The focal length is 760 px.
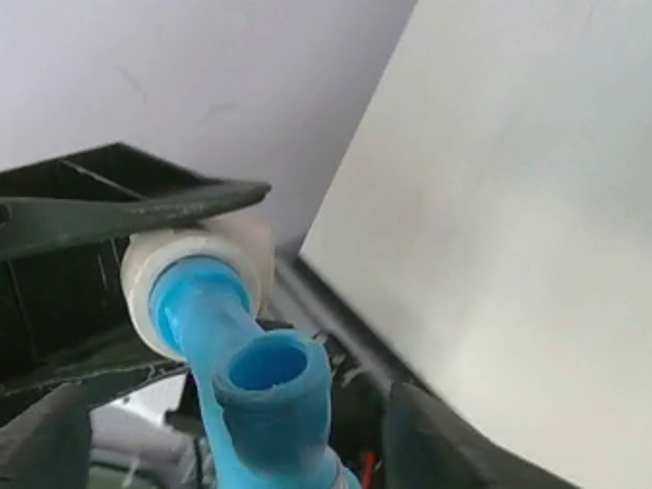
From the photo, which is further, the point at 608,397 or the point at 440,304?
the point at 440,304

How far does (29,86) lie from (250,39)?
0.220m

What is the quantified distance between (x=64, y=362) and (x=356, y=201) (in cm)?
49.8

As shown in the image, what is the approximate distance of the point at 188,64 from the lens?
0.756 m

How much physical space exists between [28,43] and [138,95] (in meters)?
0.113

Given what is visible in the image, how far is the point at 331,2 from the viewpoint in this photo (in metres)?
0.786

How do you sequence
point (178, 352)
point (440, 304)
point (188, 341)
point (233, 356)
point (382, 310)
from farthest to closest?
point (382, 310) → point (440, 304) → point (178, 352) → point (188, 341) → point (233, 356)

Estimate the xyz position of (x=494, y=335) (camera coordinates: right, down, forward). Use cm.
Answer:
(10.8, 6.0, 50.1)

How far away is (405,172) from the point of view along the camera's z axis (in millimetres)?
663

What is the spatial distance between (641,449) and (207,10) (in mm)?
559

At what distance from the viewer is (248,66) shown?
0.777 meters

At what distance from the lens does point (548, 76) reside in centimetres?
54.7

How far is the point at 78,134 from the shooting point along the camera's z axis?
0.740 metres

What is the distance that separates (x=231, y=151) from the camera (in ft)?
2.623

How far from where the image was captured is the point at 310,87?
807 mm

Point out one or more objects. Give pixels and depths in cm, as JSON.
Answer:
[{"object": "faucet", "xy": [269, 488], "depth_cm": 13.3}]

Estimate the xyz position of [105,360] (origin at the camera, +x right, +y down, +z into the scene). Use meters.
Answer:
(-0.070, 0.037, 0.233)

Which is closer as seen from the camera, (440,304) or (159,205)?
(159,205)
